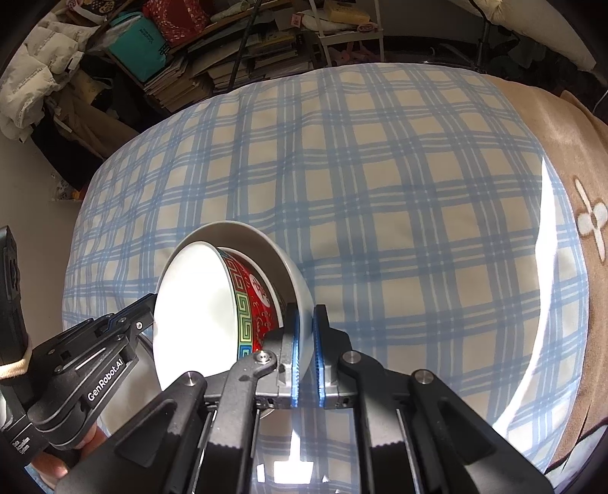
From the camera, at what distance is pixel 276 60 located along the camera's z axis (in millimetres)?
681

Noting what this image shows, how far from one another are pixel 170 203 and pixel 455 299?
284mm

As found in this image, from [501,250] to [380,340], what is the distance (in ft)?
0.391

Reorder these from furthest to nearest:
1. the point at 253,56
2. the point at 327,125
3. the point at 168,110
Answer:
the point at 168,110, the point at 253,56, the point at 327,125

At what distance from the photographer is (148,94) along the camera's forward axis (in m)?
0.638

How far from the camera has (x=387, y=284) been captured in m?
0.157

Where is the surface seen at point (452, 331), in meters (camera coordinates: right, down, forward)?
(0.105, 0.055, 0.134)

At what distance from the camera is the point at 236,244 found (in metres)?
0.145

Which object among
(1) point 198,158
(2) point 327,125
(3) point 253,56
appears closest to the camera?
(2) point 327,125

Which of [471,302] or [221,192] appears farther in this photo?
[221,192]

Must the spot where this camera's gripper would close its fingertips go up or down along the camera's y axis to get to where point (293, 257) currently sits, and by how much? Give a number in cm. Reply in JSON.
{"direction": "up", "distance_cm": 3.3}

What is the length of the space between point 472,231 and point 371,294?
9.5 cm

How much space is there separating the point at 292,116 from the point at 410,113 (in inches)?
4.84

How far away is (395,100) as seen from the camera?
198mm

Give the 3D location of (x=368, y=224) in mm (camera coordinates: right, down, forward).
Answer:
(49, -21, 171)

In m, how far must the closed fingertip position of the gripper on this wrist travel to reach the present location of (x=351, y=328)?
0.045

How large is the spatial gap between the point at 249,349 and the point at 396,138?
204 millimetres

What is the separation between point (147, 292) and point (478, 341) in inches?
11.94

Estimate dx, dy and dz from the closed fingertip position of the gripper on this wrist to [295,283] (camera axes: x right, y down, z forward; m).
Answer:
(-0.005, -0.020, -0.007)

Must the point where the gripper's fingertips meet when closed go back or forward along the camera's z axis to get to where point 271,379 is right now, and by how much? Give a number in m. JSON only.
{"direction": "back", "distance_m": 0.058}

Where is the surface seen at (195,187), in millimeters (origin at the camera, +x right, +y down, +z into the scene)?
(-117, -71, 230)

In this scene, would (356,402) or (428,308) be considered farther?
(428,308)

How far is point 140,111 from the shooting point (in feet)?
2.408

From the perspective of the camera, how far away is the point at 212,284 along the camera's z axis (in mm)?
120

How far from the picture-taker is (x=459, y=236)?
14.9 centimetres

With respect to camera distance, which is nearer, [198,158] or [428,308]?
[428,308]

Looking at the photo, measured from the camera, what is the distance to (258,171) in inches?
8.34
